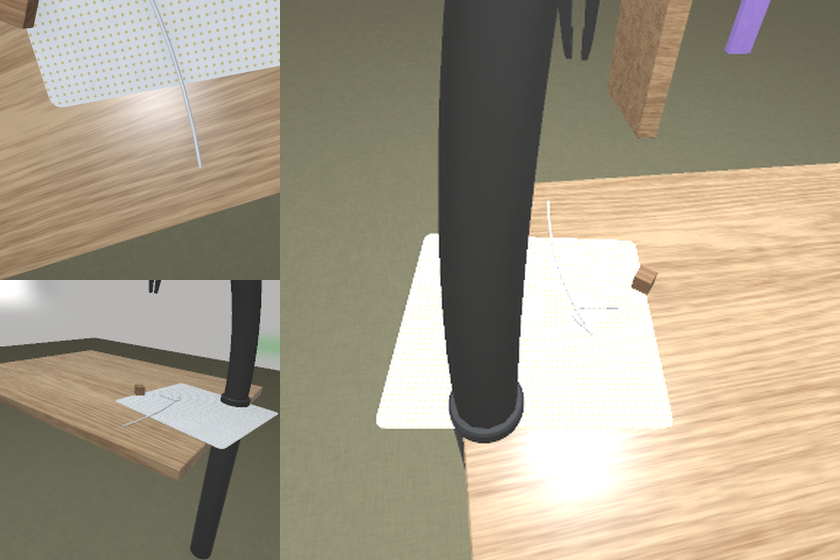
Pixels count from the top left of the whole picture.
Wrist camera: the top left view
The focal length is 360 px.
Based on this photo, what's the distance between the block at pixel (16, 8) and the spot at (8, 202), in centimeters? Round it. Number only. 24
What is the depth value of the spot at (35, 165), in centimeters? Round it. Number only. 44
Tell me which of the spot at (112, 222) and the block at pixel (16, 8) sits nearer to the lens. block at pixel (16, 8)
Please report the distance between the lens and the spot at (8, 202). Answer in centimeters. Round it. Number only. 46
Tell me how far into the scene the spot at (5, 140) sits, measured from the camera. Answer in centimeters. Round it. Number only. 43
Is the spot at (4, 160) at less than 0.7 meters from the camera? Yes
